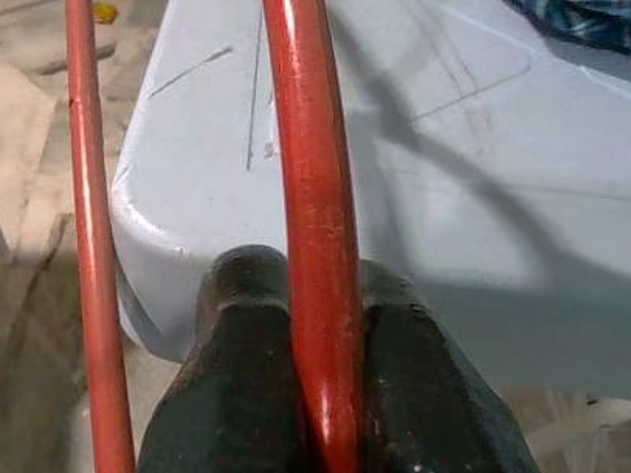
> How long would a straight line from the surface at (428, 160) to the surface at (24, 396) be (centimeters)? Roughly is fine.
87 cm.
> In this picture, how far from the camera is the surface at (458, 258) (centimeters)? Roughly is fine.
15 cm.
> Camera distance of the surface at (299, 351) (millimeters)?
64 mm.
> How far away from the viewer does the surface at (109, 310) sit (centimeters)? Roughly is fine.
15 cm.
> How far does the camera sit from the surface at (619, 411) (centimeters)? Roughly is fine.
57 cm.
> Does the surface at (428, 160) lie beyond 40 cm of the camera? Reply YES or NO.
NO.
